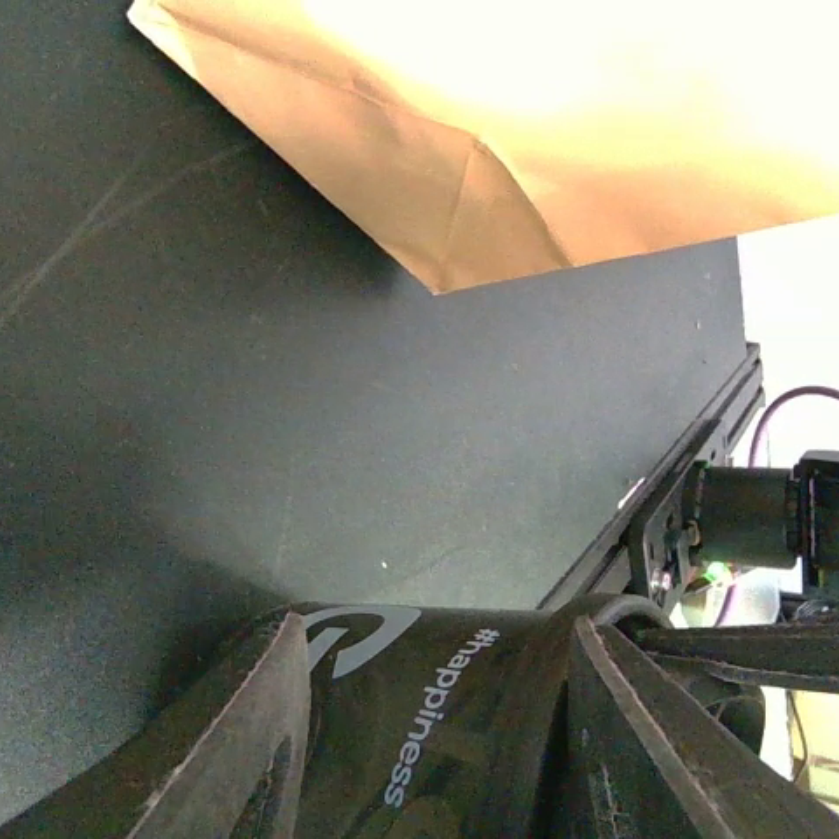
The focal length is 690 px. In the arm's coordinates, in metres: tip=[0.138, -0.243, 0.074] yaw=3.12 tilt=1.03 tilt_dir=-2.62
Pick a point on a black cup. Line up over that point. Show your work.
Black cup: at (430, 726)
Going straight down, the gripper lands at: (123, 583)
Error right in the image ≈ 0.005 m
Error up in the image ≈ -0.013 m
Image right, in the arm's axes = (cos(yaw), sin(yaw)) = (cos(3.12), sin(3.12)) = (-1.000, 0.022)
Image up, in the arm's axes = (-sin(yaw), cos(yaw)) = (-0.022, -1.000)
Move = error right * image right + error up * image up = 0.005 * (-1.000, 0.022) + (-0.013) * (-0.022, -1.000) = (-0.005, 0.013) m
Target = tip + move = (0.138, -0.243) + (-0.005, 0.013) = (0.133, -0.230) m
Length of the move = sqrt((-0.005)^2 + 0.013^2) = 0.014 m
Already lined up (within 0.02 m)? 0.014 < 0.02, so yes
